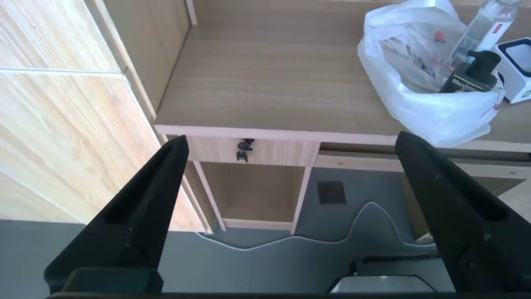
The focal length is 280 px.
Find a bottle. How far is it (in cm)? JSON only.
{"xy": [489, 25], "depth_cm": 46.0}
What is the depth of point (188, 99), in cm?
54.3
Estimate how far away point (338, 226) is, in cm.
113.9
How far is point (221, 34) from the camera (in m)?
0.668
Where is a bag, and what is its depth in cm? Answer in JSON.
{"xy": [413, 28], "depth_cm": 60.6}
